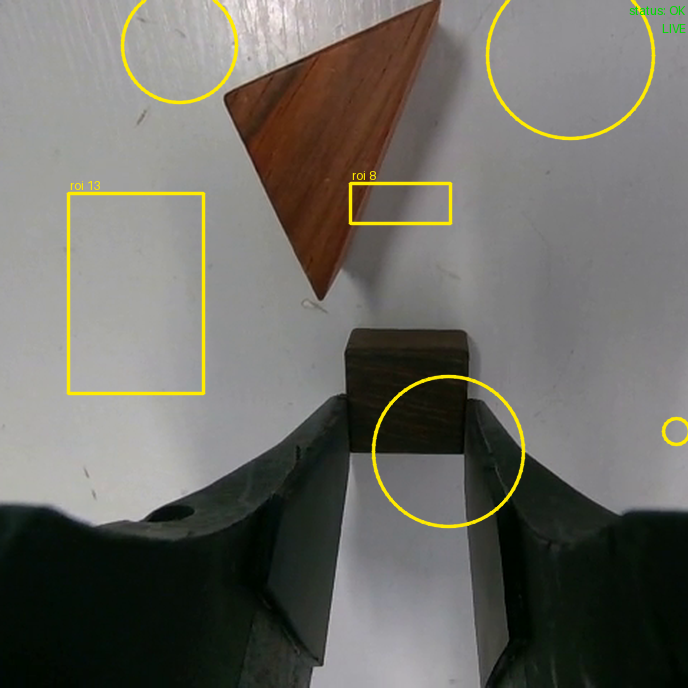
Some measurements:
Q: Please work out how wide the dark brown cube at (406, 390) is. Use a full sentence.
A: Side to side, the width of the dark brown cube at (406, 390) is about 3.0 cm.
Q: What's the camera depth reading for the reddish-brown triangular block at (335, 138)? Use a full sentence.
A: From the viewpoint of this photo, the reddish-brown triangular block at (335, 138) is 10.2 cm away.
